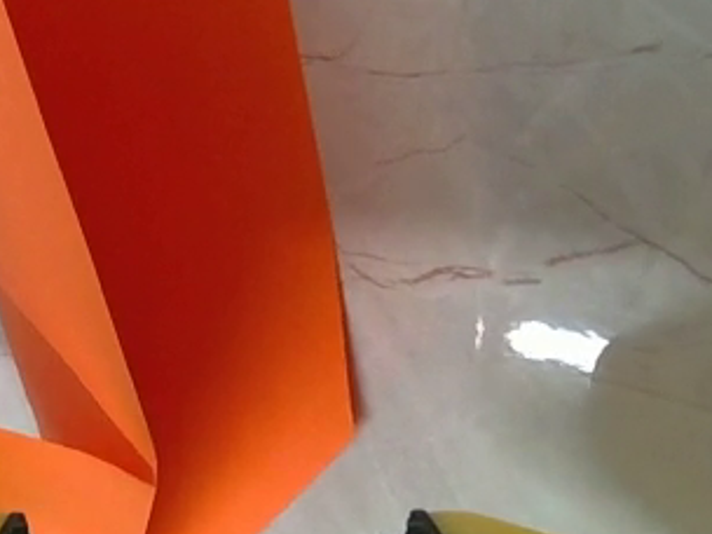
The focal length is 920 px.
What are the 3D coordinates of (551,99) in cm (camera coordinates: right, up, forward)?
(1.8, 1.5, 8.7)

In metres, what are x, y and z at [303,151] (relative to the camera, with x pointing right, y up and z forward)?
(-0.006, 0.014, 0.108)

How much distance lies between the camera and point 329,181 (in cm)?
11.0

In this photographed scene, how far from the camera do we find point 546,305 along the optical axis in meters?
0.097

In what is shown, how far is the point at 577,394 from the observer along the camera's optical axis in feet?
0.324

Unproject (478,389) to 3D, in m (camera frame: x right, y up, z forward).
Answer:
(0.013, -0.014, 0.108)

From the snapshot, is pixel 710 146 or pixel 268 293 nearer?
pixel 710 146

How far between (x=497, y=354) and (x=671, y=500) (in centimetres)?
2.1

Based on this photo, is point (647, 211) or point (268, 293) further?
point (268, 293)

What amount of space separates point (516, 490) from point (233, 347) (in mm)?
36

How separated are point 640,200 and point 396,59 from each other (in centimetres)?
2.8

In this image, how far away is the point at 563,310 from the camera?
0.096 meters

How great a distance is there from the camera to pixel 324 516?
138 mm

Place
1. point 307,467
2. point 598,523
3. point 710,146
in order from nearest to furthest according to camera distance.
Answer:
1. point 710,146
2. point 598,523
3. point 307,467

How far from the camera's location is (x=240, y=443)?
0.377 ft

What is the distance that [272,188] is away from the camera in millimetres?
107

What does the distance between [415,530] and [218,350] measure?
0.032m

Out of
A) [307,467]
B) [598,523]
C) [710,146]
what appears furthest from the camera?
[307,467]

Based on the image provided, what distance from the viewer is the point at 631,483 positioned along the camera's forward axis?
99 millimetres

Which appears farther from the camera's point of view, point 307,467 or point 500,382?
point 307,467

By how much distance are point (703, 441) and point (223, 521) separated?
0.060 meters

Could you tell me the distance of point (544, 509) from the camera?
0.108 meters
